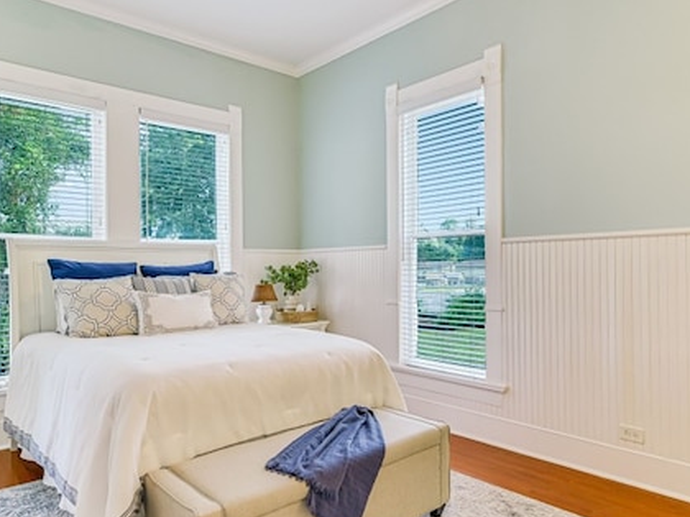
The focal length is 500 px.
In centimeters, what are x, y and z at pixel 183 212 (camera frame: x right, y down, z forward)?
(-138, -39, 430)

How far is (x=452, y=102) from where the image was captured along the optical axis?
12.2 ft

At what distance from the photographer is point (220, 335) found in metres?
3.03

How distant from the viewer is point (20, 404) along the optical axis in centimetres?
288

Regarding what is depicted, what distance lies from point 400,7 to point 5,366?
385cm

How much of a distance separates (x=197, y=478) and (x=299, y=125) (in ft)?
12.9

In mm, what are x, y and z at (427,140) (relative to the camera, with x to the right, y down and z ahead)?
(638, -905, 3897)

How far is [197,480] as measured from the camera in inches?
70.0

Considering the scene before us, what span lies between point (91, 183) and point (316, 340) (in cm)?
228

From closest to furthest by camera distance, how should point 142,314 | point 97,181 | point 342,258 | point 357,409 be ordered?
point 357,409 → point 142,314 → point 97,181 → point 342,258

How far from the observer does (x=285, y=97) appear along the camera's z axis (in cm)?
503

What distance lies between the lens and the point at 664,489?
8.53 feet

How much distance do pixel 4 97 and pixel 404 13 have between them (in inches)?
116

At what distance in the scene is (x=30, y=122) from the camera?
356 cm

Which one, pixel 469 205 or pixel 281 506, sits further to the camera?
pixel 469 205

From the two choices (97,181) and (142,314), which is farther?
(97,181)

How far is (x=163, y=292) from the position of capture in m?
3.46

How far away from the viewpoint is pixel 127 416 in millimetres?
1840

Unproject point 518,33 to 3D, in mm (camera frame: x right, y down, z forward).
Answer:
(1122, -1453, 3302)

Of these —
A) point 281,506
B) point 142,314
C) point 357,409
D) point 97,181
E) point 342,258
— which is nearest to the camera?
point 281,506

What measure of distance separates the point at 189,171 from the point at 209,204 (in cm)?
33

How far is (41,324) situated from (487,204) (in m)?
3.11

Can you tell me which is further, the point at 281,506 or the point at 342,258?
the point at 342,258
